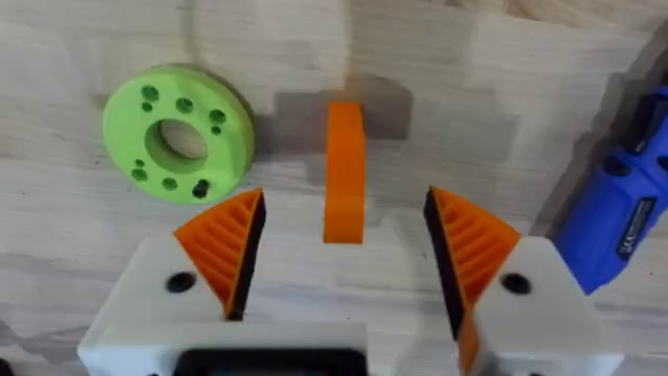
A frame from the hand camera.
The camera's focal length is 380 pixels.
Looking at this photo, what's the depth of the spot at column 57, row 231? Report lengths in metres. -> Around 0.29 m.
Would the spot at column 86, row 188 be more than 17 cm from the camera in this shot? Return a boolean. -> true
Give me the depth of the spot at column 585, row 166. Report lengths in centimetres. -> Maybe 26 cm.
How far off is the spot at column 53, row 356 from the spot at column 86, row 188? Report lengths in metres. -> That's roughly 0.23 m.
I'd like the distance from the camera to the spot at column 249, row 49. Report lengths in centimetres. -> The spot at column 249, row 49 sits about 22 cm away.
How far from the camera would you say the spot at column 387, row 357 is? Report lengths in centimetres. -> That's 38 cm.
